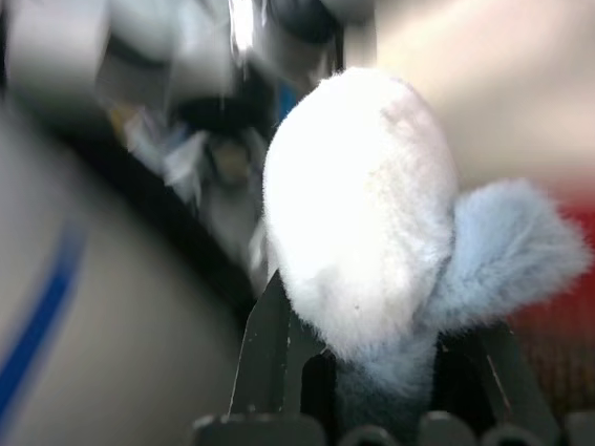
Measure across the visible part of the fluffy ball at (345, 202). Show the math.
Real span: about 4.4 cm
Endpoints: (277, 131), (465, 327)
Span in pixels = sqrt((465 - 277)^2 + (327 - 131)^2) = 272 px
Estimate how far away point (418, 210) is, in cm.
6.1
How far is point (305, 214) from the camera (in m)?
0.064
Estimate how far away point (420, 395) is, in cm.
6.5
